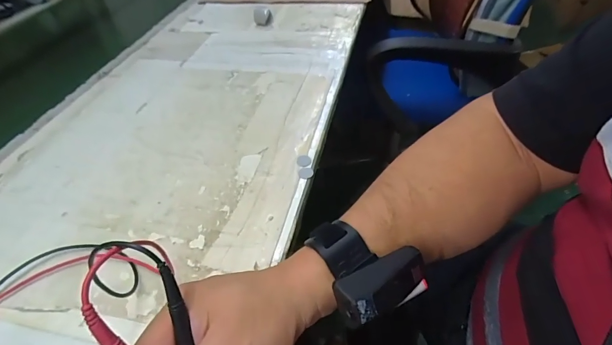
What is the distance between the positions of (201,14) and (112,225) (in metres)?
0.57

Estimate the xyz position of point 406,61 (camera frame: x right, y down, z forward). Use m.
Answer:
(0.222, -0.247, 0.790)

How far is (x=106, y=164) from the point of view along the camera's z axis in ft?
1.52

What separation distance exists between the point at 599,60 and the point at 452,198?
0.13 m

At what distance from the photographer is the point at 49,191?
0.44 meters

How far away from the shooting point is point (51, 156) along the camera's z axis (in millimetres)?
481

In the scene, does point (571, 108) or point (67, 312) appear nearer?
point (571, 108)

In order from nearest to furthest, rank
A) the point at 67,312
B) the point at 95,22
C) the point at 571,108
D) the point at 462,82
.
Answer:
the point at 571,108 < the point at 67,312 < the point at 462,82 < the point at 95,22

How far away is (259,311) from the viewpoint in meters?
0.23

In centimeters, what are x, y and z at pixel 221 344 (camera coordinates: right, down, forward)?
(-5.2, 10.5, 21.9)

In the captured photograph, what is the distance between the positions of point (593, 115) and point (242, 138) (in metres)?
0.37

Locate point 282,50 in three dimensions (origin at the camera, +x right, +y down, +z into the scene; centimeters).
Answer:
(-4.4, -22.6, 66.1)

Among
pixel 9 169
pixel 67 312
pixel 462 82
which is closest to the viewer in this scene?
pixel 67 312

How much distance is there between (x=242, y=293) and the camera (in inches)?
9.28

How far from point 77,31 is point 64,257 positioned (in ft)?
2.78

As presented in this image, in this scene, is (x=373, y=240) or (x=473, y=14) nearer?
(x=373, y=240)

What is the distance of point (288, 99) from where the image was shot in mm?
543

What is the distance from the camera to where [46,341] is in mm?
304

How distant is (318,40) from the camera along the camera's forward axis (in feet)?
2.22

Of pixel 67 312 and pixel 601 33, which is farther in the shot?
pixel 67 312

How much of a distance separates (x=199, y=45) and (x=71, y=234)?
1.471ft

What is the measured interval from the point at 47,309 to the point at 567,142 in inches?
17.90

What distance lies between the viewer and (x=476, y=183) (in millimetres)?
283
